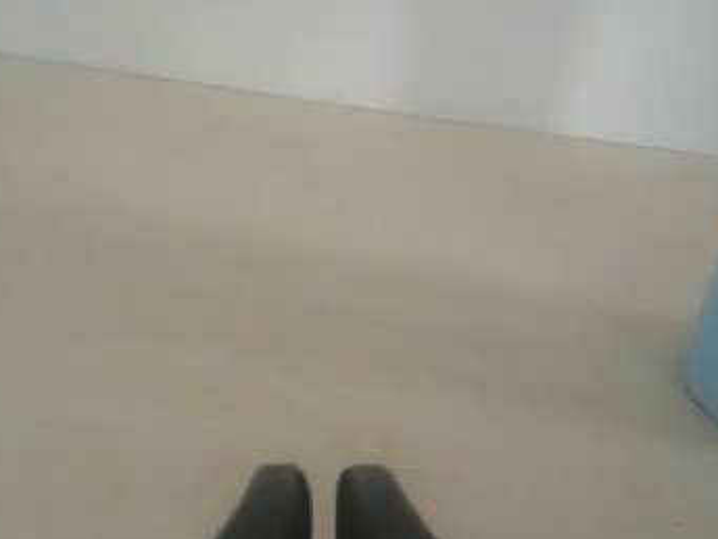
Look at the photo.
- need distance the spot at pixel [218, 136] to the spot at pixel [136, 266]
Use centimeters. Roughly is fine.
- approximately 15 centimeters
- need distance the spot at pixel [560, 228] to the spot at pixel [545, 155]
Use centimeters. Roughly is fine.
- approximately 9 centimeters
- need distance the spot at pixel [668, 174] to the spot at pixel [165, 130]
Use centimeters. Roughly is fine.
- approximately 31 centimeters
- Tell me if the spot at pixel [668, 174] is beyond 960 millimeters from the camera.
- no
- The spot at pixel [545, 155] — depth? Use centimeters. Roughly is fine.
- approximately 64 centimeters
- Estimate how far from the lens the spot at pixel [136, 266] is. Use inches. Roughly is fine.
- approximately 19 inches
